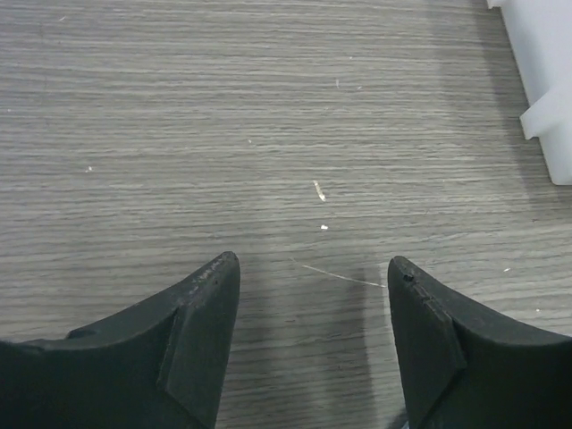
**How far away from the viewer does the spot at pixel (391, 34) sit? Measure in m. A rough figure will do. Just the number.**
0.21

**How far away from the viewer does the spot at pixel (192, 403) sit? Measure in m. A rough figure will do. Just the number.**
0.09

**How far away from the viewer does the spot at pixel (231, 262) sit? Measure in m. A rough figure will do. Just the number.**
0.14

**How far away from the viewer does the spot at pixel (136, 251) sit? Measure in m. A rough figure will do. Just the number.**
0.16

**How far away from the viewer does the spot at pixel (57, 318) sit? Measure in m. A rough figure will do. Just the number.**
0.15

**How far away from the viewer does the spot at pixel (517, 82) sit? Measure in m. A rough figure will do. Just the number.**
0.21

